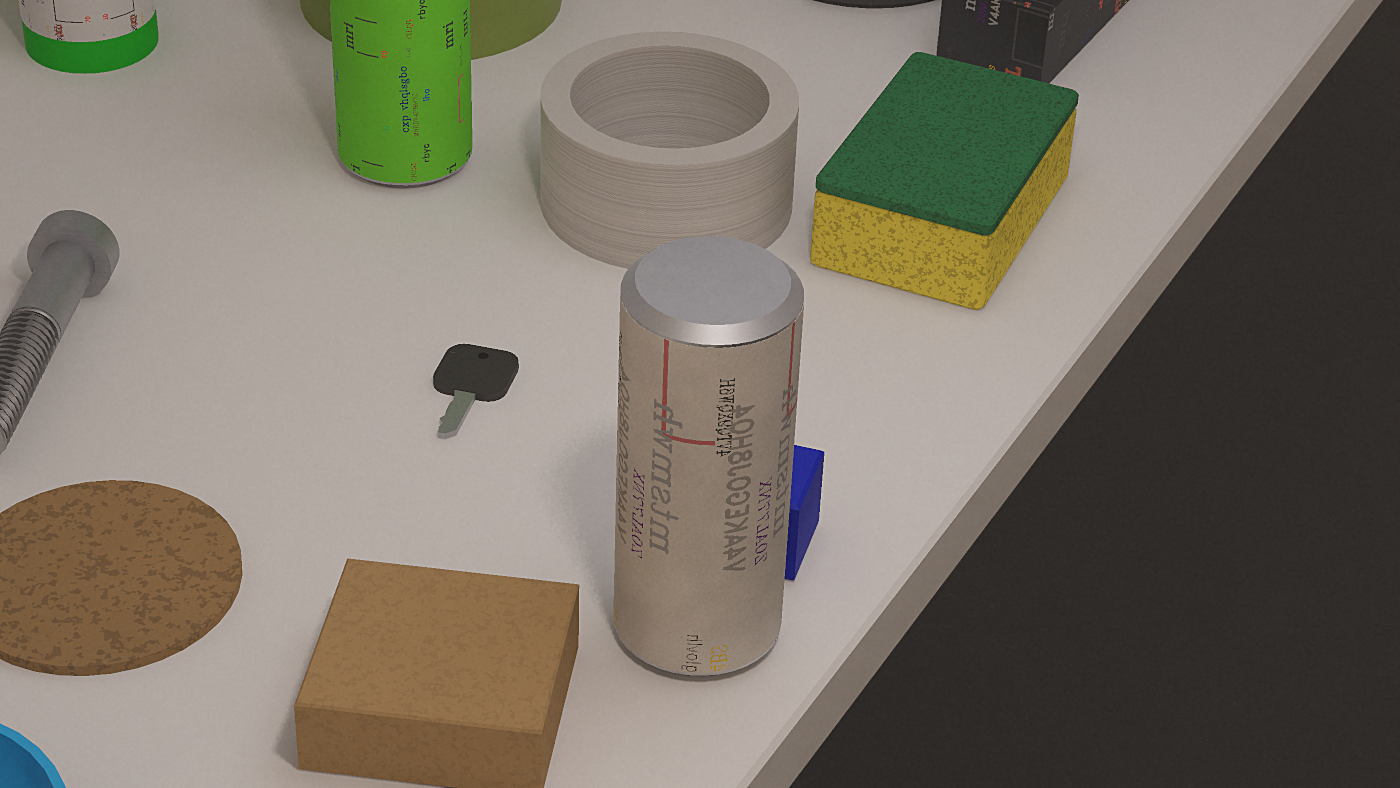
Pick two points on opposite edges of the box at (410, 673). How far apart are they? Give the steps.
Actual span ≈ 7.7 cm
Endpoints: (310, 662), (567, 691)
Apparent span = √((567 - 310)² + (691 - 662)²) = 259 px
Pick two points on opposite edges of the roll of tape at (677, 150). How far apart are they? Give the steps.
Actual span ≈ 9.6 cm
Endpoints: (540, 150), (795, 150)
Apparent span = 795 - 540 = 255 px
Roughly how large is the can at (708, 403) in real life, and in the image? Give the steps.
Actual span ≈ 13.9 cm
Endpoints: (701, 675), (713, 236)
Apparent span = √((713 - 701)² + (675 - 236)²) = 439 px
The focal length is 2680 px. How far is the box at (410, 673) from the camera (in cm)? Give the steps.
Distance = focal length · actual span / apparent span = 2680 · 7.7 / 259 = 79.7 cm
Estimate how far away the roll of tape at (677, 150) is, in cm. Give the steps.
Distance = focal length · actual span / apparent span = 2680 · 9.6 / 255 = 100.9 cm
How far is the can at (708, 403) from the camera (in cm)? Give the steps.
Distance = focal length · actual span / apparent span = 2680 · 13.9 / 439 = 84.9 cm
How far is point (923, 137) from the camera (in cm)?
101.7
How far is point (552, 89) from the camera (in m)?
1.019
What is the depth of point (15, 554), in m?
0.861
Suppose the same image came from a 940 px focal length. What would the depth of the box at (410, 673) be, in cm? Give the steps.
Distance = focal length · actual span / apparent span = 940 · 7.7 / 259 = 27.9 cm
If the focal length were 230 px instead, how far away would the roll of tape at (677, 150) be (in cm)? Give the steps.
Distance = focal length · actual span / apparent span = 230 · 9.6 / 255 = 8.7 cm
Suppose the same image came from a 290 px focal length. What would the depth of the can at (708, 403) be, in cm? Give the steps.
Distance = focal length · actual span / apparent span = 290 · 13.9 / 439 = 9.2 cm
